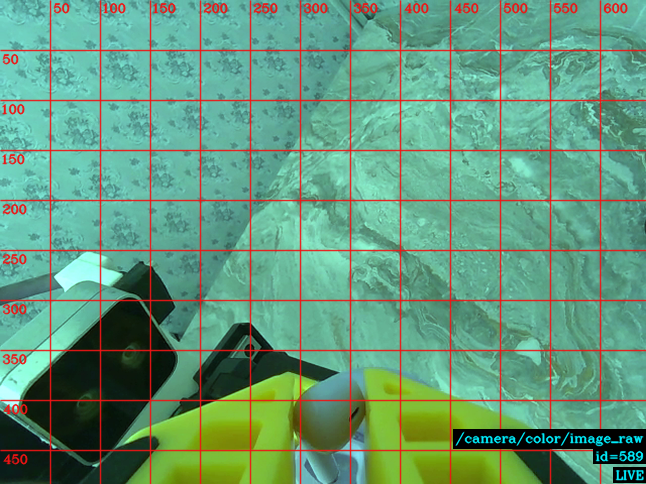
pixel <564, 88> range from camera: 39.1cm
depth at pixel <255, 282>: 62.4cm
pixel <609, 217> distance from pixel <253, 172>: 58.9cm
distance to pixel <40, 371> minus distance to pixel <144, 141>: -53.7cm
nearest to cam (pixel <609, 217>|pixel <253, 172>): Pixel <609, 217>
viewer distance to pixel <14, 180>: 56.1cm
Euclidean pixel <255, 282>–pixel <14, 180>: 37.5cm
